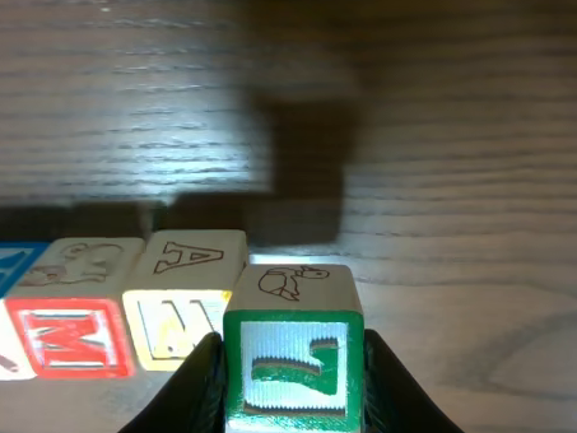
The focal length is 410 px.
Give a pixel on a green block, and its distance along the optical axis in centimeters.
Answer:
[292,369], 8.7 centimeters

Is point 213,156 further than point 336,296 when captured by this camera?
Yes

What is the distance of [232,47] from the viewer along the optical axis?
0.348 ft

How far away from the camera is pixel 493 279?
143 millimetres

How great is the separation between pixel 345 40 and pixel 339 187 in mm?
42

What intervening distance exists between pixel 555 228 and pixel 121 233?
0.459 feet

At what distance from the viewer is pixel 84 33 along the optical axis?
10.4 centimetres

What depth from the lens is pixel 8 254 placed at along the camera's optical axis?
12.6cm

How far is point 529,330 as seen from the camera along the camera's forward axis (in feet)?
0.506

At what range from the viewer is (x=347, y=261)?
0.453 feet

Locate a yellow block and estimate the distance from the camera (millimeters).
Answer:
(181, 322), 112 millimeters

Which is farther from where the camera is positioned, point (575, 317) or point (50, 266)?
point (575, 317)

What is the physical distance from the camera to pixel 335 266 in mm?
107

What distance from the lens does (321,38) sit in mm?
105

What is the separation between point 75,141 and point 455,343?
5.82 inches

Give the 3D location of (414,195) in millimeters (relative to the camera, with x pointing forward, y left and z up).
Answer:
(127, -39, 6)

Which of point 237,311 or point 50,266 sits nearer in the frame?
point 237,311

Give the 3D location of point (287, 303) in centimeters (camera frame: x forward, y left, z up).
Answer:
(8.9, 0.0, -1.9)

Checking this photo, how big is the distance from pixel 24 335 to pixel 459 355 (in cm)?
14.8
